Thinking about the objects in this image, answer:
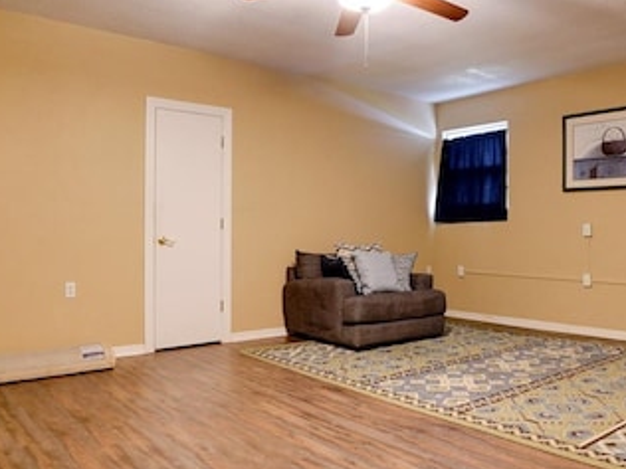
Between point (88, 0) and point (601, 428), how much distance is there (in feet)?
13.7

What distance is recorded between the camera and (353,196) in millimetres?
6279

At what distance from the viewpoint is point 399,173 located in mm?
6666

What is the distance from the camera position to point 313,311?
504cm

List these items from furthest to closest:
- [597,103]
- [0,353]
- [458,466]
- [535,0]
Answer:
[597,103], [0,353], [535,0], [458,466]

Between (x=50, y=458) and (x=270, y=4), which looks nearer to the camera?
(x=50, y=458)

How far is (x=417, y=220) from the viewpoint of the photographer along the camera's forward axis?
6.84m

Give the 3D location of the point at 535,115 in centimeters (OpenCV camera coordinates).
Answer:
(240, -128, 580)

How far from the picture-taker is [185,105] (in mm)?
5165

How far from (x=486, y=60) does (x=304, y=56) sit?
1.68 meters

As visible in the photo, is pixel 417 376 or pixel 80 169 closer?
pixel 417 376

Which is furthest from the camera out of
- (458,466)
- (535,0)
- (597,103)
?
(597,103)

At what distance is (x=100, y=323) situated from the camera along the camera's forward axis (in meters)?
4.79

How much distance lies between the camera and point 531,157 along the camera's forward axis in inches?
231

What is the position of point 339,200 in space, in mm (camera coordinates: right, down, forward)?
(321, -370, 6175)

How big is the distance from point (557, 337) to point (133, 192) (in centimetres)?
399

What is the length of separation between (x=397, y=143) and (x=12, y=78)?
385 cm

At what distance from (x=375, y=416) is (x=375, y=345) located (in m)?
1.65

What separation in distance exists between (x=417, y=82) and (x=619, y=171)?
88.6 inches

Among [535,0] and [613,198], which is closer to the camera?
[535,0]

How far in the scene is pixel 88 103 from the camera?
474cm

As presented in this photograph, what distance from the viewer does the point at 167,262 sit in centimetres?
509

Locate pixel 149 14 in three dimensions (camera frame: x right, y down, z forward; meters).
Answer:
(-1.16, -1.61, 4.32)
